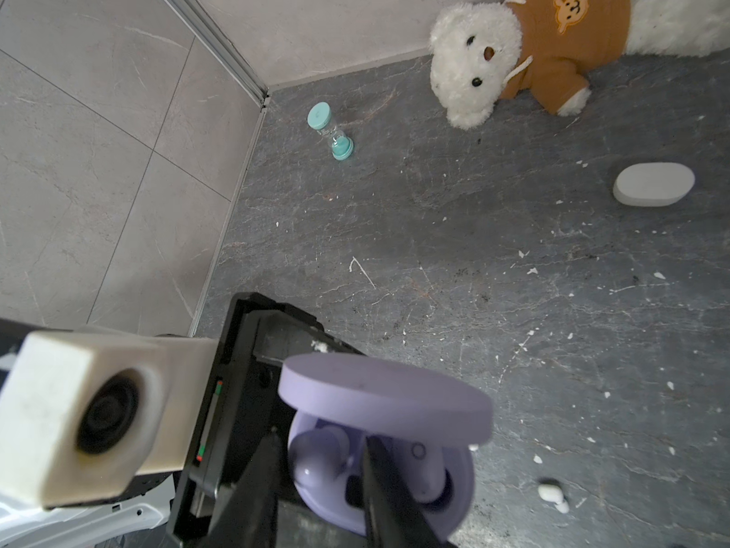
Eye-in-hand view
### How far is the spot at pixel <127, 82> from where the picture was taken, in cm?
53.4cm

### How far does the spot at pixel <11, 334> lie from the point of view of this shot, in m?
0.062m

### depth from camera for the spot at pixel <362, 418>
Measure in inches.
2.9in

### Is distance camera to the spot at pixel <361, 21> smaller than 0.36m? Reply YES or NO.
NO

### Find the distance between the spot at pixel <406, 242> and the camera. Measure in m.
0.501m

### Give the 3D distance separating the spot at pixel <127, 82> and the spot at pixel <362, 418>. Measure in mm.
753mm

